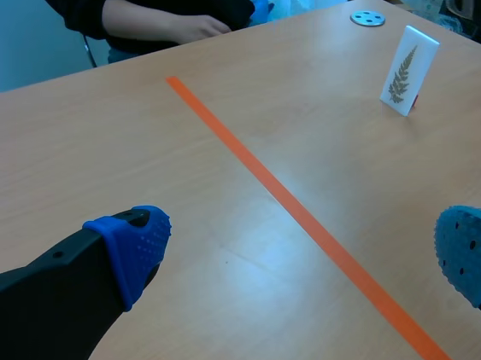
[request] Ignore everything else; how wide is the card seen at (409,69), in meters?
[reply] 0.054
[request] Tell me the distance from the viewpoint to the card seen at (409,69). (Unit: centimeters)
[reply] 47.8
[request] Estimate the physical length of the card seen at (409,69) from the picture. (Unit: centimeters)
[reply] 11.1
